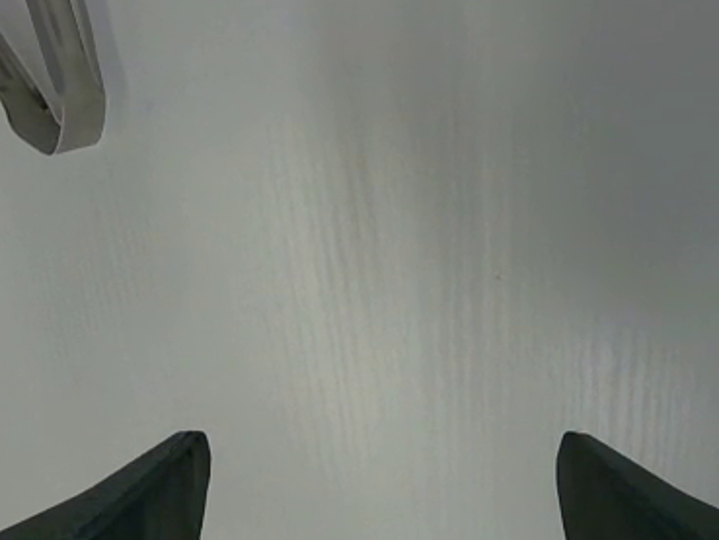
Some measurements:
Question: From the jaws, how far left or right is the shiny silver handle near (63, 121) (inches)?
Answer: Looks like 4.1 in left.

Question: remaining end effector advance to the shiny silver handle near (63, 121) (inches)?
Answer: 5.2 in ahead.

